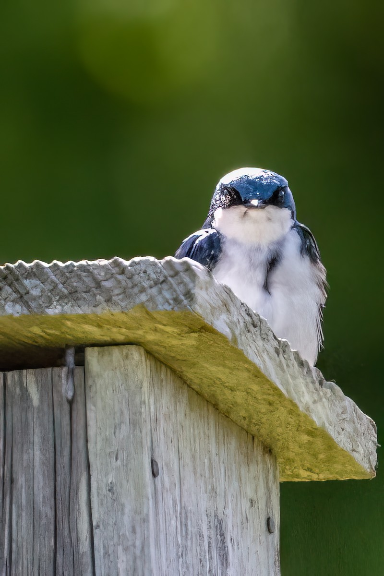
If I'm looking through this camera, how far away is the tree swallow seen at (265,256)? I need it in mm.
Its depth is about 422 millimeters.

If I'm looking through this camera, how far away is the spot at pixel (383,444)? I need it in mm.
Its depth is about 477 millimeters.

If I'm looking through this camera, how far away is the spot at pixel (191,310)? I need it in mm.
Its depth is about 285 millimeters.

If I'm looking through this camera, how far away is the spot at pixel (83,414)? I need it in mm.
Its depth is about 303 millimeters.

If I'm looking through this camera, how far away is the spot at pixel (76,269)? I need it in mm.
Its depth is about 288 millimeters.

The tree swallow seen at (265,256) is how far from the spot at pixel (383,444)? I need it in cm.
The distance is about 9.7 centimeters.

